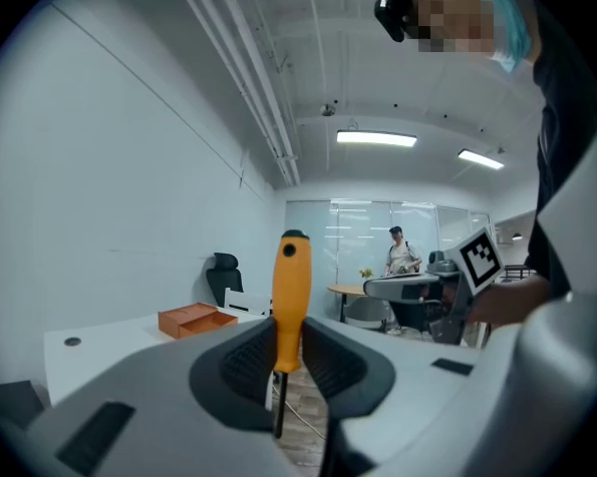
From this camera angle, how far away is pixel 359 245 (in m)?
2.826

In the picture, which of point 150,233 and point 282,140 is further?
point 282,140

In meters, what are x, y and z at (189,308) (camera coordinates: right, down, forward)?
(-0.517, 0.331, 0.575)

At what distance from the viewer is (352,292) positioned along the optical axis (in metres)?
1.805

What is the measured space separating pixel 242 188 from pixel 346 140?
1652 mm

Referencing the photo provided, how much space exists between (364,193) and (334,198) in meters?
0.644

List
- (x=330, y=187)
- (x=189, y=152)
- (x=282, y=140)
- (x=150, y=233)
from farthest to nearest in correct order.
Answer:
(x=330, y=187) → (x=282, y=140) → (x=189, y=152) → (x=150, y=233)

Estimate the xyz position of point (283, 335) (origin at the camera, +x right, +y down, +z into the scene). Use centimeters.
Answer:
(-1.0, 7.0, 9.7)

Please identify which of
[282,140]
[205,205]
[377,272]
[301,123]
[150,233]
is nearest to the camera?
[150,233]

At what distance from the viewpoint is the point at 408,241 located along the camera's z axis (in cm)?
269.5

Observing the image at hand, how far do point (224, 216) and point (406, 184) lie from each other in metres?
3.582

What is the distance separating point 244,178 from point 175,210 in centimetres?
122.4

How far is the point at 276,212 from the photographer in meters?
3.125

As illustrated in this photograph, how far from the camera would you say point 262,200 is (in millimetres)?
2620

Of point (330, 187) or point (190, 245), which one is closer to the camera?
point (190, 245)

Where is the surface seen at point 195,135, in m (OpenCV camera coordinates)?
(-0.894, -0.922, 1.020)

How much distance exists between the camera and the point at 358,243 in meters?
2.834

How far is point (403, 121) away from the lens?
195.7cm

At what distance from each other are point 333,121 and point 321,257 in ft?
8.185

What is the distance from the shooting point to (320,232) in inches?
116.61

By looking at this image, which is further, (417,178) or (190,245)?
(417,178)

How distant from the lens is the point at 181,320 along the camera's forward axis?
44.3 cm

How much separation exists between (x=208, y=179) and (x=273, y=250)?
6.371 ft
